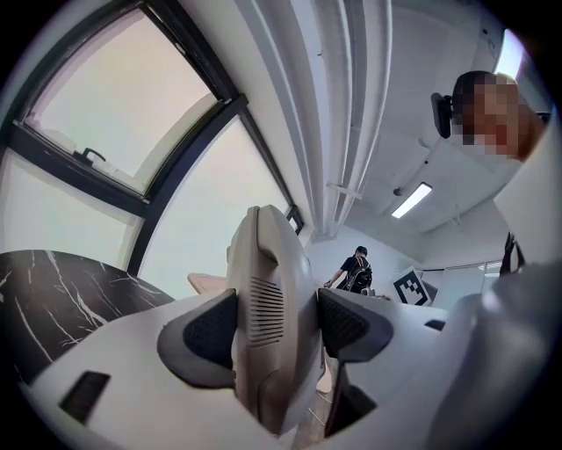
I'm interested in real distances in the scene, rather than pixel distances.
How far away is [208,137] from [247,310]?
856 mm

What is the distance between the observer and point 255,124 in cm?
87.6

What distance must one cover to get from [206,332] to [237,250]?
0.218ft

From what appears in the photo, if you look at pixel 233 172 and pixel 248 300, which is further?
pixel 233 172

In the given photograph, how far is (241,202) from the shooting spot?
1.224 m

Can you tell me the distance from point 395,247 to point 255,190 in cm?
403.6

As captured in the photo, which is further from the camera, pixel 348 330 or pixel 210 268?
pixel 210 268

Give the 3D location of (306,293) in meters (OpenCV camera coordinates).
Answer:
(0.021, 0.053, 0.095)

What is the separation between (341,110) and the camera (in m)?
0.621

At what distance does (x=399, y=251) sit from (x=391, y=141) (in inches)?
118.21

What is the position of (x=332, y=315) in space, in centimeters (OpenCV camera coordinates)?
(4.0, 6.8, 8.4)

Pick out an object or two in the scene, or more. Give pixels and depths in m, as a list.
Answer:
- handset [264,308]: 0.100 m

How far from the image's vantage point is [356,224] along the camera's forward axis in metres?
3.490

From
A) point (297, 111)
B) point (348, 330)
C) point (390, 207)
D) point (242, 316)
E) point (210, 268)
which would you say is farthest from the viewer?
point (390, 207)

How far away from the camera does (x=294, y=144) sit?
92.8 cm

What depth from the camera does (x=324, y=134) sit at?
930 mm

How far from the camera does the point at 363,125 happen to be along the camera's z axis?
66.1cm

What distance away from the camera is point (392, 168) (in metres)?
1.901
